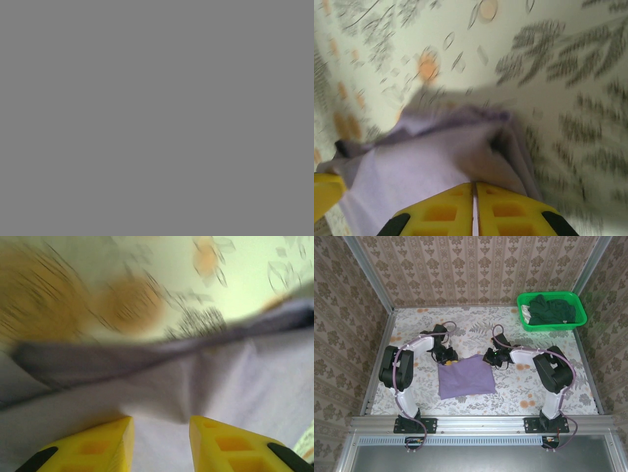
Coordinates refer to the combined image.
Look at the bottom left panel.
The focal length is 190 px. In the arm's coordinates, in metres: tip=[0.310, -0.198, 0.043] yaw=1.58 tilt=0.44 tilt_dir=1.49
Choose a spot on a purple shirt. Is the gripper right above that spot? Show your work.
Purple shirt: at (196, 378)
Spot straight below the gripper: (153, 409)
Gap right in the picture: about 0.030 m
Gap up in the picture: about 0.008 m
Picture right, in the arm's axes = (cos(yaw), sin(yaw)) = (cos(1.58), sin(1.58)) = (-0.009, 1.000)
Picture up, in the arm's axes = (-sin(yaw), cos(yaw)) = (-1.000, -0.009)
Move = gap right * picture right + gap up * picture up = 0.030 * (-0.009, 1.000) + 0.008 * (-1.000, -0.009) = (-0.008, 0.030) m
New position = tip + move = (0.310, -0.198) + (-0.008, 0.030) = (0.302, -0.168) m
Distance to move = sqrt((-0.008)^2 + 0.030^2) = 0.031 m
Lined up (within 0.02 m)? 0.031 >= 0.02, so no
